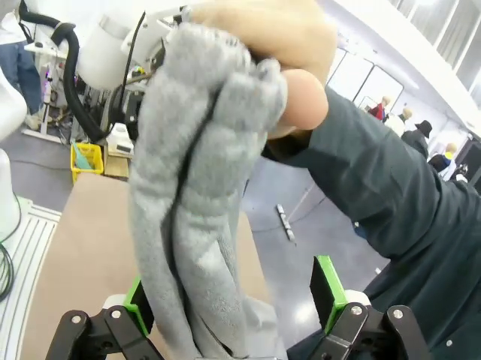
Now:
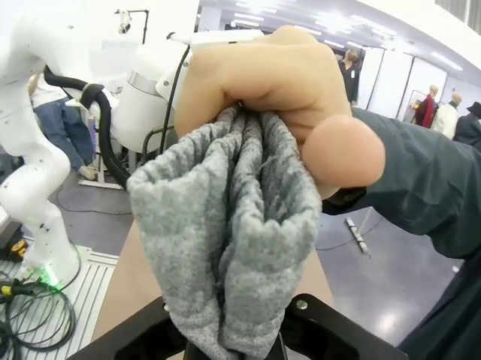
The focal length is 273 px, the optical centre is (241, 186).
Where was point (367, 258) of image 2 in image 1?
[293, 246]
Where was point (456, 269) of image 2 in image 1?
[378, 270]
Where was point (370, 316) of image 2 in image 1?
[290, 303]
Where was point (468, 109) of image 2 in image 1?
[416, 125]
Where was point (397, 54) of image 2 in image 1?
[357, 59]
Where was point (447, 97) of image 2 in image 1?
[398, 109]
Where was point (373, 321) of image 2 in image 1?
[293, 308]
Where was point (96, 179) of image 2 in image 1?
[39, 130]
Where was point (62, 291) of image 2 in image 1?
[2, 243]
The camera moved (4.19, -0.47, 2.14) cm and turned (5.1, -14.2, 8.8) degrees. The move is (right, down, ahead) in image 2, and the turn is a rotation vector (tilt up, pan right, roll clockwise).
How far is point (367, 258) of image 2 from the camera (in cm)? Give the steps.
Same point in image 1: (293, 246)
Lens distortion: too large to triangulate
Estimated depth ≈ 217.3 cm
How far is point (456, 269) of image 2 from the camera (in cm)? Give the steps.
Same point in image 1: (378, 270)
Lens distortion: too large to triangulate
Estimated depth ≈ 213.4 cm
